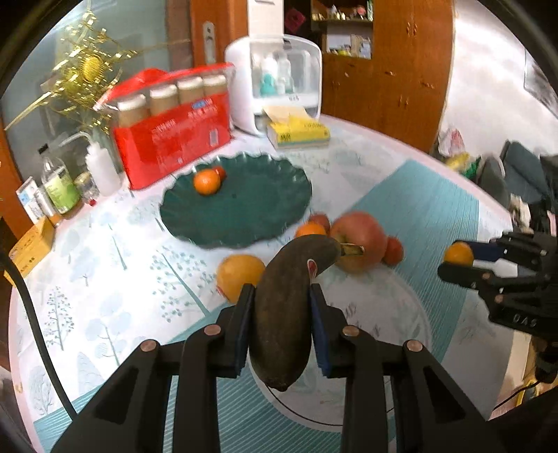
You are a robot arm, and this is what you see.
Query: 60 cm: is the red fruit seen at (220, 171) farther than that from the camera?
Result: No
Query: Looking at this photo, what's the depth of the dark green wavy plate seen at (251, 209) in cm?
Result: 32 cm
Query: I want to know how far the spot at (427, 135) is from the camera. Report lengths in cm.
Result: 132 cm
